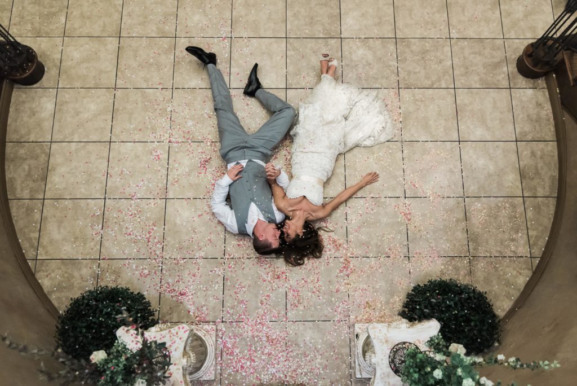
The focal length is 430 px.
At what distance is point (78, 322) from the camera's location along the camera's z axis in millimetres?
2590

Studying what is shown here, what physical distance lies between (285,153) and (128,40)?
1.62m

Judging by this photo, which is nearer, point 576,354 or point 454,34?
point 576,354

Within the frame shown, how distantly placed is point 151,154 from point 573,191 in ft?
10.5

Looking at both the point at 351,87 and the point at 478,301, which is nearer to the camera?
the point at 478,301

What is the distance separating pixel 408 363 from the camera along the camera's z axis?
7.77 ft

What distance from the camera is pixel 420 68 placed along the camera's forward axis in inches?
140

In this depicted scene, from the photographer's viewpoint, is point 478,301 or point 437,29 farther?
point 437,29

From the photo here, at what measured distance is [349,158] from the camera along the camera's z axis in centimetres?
339

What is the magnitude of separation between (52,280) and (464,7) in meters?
3.95

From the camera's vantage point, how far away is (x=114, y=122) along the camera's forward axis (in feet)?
11.3

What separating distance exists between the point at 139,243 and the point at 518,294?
2.85m

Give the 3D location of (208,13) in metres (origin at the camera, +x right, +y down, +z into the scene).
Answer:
(-0.67, -1.50, 3.62)

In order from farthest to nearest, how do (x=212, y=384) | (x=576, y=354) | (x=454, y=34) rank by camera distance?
(x=454, y=34)
(x=212, y=384)
(x=576, y=354)

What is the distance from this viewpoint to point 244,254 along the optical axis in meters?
3.25

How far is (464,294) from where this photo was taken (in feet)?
8.90

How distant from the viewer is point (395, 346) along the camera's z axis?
9.00 feet

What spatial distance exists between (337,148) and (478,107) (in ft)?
4.09

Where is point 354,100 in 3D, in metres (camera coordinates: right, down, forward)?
(0.52, -0.72, 3.39)

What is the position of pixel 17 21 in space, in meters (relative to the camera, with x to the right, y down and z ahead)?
(-2.25, -1.43, 3.60)

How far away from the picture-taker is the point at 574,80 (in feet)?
10.7

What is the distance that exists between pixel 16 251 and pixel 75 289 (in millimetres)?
488

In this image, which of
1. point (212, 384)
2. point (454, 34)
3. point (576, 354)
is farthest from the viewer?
point (454, 34)
